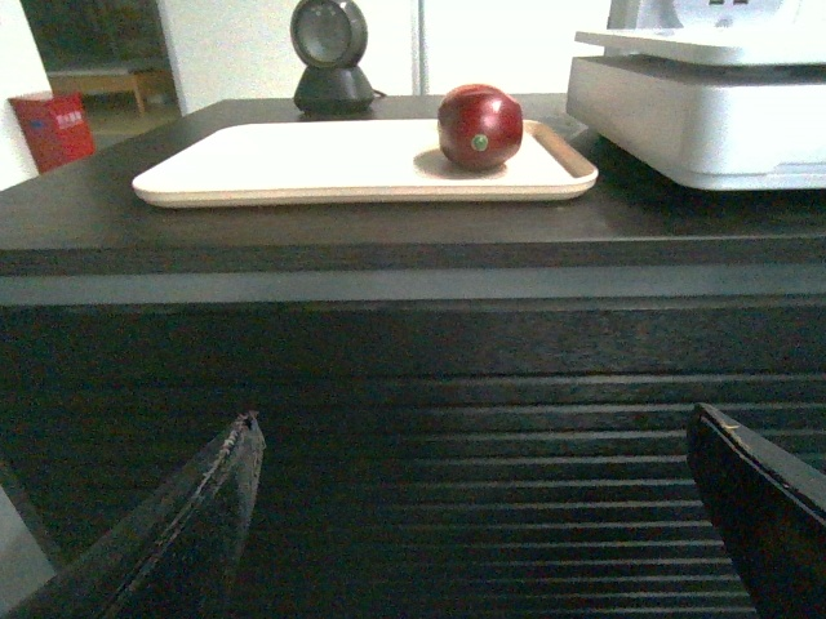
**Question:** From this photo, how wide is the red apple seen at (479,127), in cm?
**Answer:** 5.9 cm

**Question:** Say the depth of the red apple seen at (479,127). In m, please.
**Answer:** The depth is 0.349 m.

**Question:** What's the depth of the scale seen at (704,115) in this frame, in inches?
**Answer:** That's 10.9 in.

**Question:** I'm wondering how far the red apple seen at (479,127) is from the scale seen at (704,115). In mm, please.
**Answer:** Close to 136 mm.

